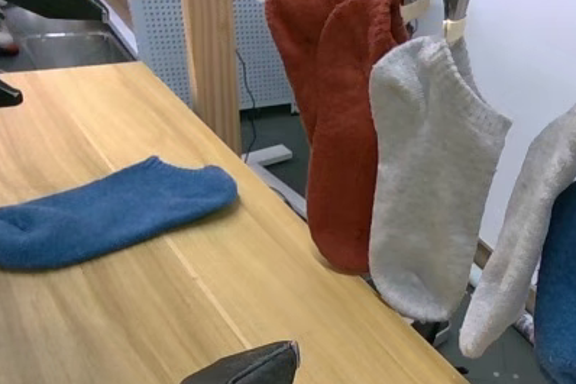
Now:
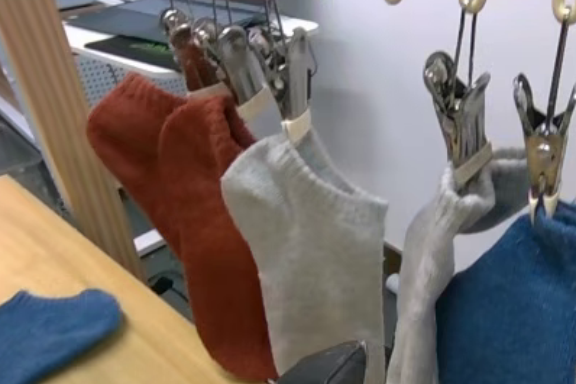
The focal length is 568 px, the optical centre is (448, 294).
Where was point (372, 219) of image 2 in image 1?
[497, 130]
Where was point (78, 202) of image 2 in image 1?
[204, 94]
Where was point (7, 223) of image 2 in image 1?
[141, 101]
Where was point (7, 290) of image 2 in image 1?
[140, 154]
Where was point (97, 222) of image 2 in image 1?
[215, 117]
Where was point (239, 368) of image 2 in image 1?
[334, 256]
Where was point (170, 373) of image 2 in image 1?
[274, 249]
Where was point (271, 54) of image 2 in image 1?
out of view
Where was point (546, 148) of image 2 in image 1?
out of view
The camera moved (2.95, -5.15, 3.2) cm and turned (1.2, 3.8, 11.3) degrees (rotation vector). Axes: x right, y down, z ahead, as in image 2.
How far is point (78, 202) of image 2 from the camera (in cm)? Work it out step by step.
In image 1: (204, 94)
Lens distortion: too large to triangulate
Depth ≈ 56.4 cm
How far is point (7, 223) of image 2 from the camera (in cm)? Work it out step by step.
In image 1: (141, 101)
Lens distortion: too large to triangulate
Depth ≈ 53.6 cm
